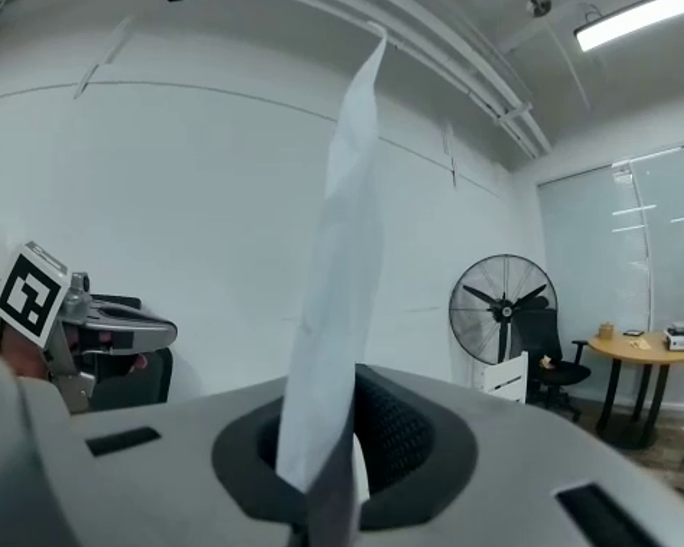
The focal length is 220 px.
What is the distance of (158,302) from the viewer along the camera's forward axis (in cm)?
73.0

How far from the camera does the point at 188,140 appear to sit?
0.778 meters

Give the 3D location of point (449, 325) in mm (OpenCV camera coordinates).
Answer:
(785, 387, 1479)

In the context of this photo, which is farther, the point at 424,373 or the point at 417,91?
the point at 417,91

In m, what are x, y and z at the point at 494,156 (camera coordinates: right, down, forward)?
(1.848, -1.417, 2.106)

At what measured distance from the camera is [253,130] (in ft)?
2.996

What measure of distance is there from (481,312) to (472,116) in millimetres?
2278

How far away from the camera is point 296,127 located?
101.4 cm

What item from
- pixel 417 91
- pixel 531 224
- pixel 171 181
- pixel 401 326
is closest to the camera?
pixel 171 181

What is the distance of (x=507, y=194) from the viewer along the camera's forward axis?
2.159m

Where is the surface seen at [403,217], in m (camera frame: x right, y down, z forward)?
(0.386, -0.355, 1.314)

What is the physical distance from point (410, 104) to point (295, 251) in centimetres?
157.9

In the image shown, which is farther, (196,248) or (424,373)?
(424,373)

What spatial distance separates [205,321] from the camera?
815mm

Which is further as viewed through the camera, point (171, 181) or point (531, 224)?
point (531, 224)

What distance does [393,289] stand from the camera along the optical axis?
124.7 cm

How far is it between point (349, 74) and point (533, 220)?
8.395 ft

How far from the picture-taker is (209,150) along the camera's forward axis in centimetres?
82.5

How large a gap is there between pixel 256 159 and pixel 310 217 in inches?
15.14

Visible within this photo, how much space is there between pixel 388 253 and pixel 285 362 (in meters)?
0.807

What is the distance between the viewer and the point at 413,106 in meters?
1.478

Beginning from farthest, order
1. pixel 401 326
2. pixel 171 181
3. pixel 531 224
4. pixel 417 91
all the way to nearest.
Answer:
1. pixel 531 224
2. pixel 417 91
3. pixel 401 326
4. pixel 171 181

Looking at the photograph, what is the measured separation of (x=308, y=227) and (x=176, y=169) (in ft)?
2.149
